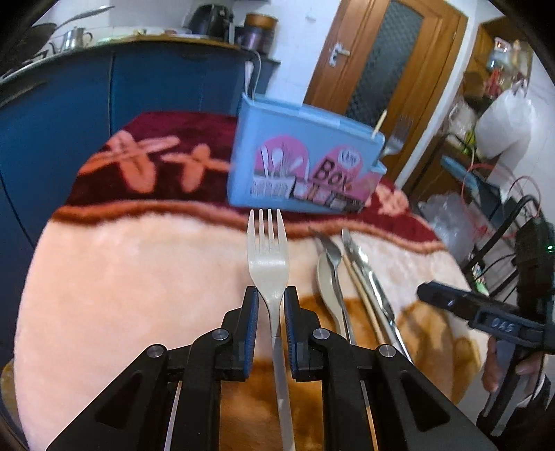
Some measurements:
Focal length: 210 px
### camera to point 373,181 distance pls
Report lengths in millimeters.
approximately 245 mm

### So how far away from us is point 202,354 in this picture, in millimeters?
approximately 65 mm

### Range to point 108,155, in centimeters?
approximately 21.6 cm

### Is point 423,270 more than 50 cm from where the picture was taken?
no

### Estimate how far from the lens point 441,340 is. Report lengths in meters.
approximately 0.162 m

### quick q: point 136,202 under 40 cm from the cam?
yes

